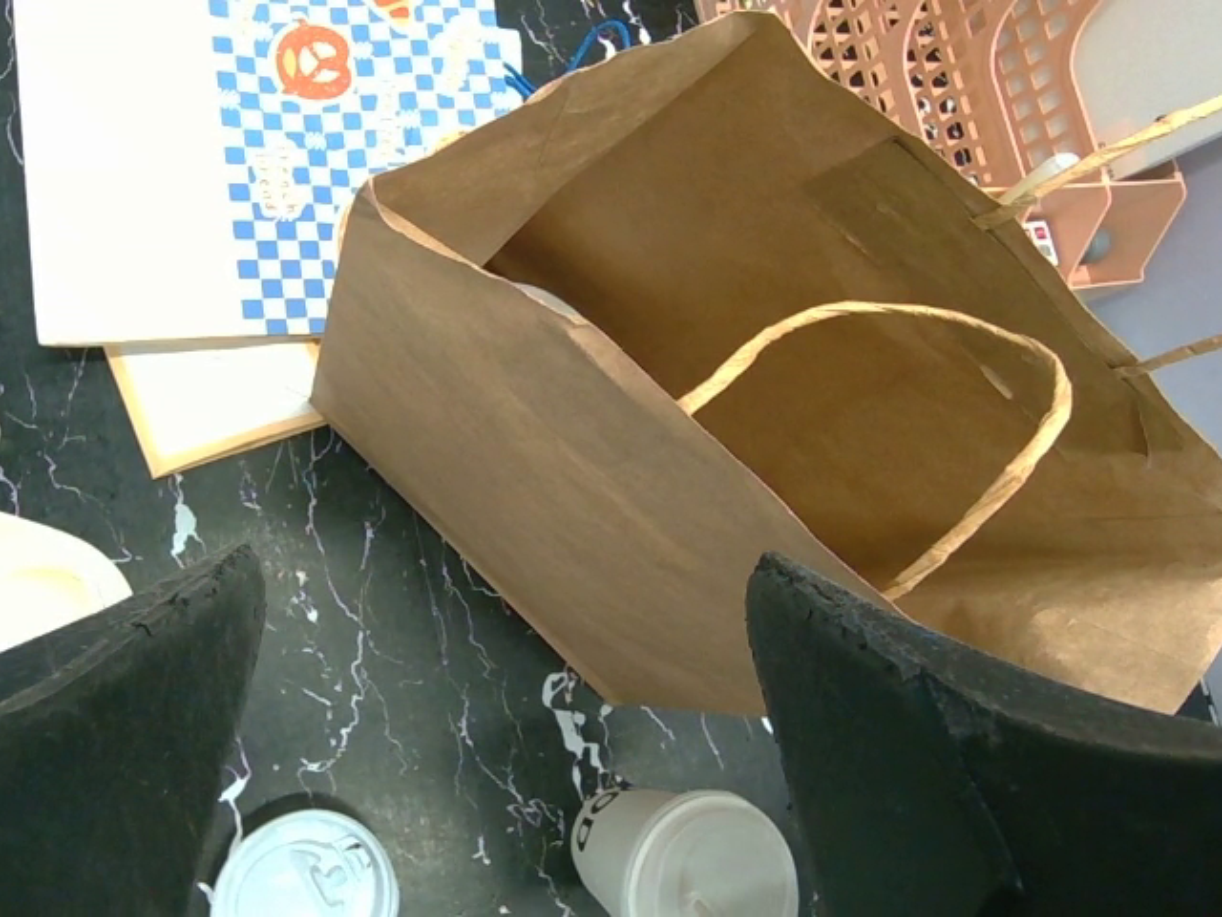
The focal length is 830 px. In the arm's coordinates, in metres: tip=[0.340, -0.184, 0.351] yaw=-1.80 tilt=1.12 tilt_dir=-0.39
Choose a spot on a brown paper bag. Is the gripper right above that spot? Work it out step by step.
Brown paper bag: pixel (695, 191)
Going straight down, the gripper lands at: (320, 623)
Gap right in the picture: about 0.100 m
Gap up in the picture: about 0.147 m
Picture right, in the arm's axes = (cos(yaw), sin(yaw)) = (cos(-1.80), sin(-1.80)) = (-0.227, -0.974)
Picture up, in the arm's axes = (-sin(yaw), cos(yaw)) = (0.974, -0.227)
Move = gap right * picture right + gap up * picture up = 0.100 * (-0.227, -0.974) + 0.147 * (0.974, -0.227) = (0.120, -0.131) m
New position = tip + move = (0.340, -0.184) + (0.120, -0.131) = (0.460, -0.315) m
Distance to move = sqrt(0.120^2 + (-0.131)^2) = 0.178 m
Lined up (within 0.02 m)? 0.178 >= 0.02, so no
